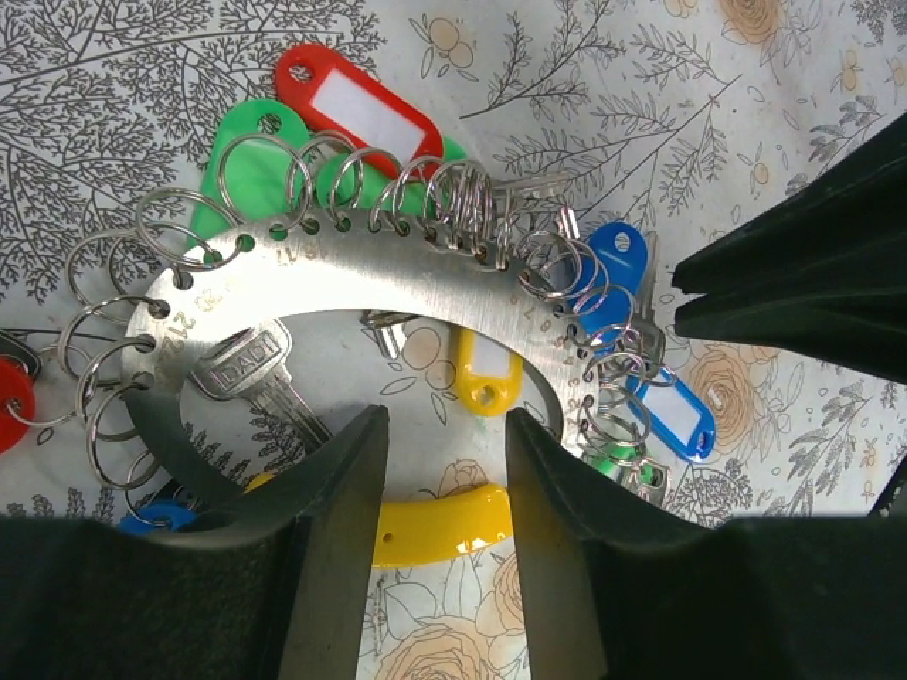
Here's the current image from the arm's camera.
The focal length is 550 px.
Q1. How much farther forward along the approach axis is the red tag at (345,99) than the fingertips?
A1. about 6.3 cm

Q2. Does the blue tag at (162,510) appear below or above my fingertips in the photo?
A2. below

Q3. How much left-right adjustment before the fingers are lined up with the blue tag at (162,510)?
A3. 6.2 cm left

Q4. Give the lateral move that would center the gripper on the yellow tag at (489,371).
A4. 1.3 cm right

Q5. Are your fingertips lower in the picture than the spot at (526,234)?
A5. yes

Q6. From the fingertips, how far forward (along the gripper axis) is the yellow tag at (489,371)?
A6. about 1.6 cm

